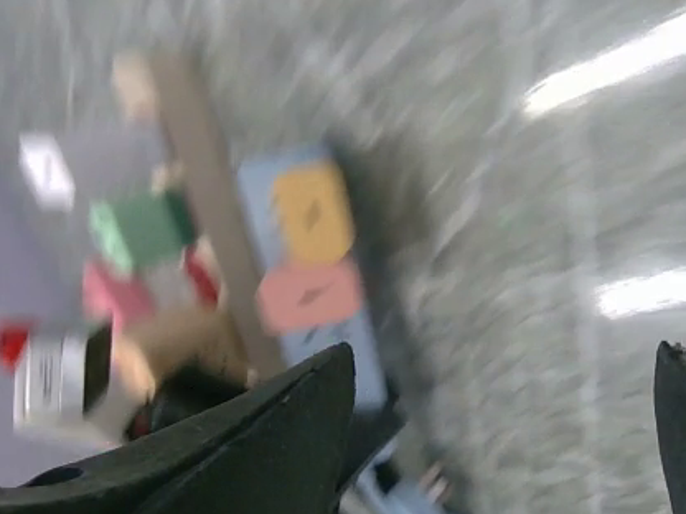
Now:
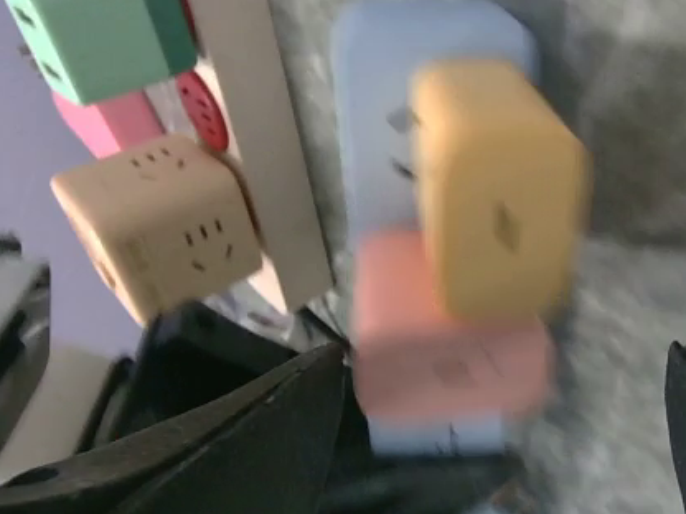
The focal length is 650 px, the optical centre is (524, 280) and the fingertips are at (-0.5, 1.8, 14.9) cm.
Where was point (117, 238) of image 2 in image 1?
[153, 351]
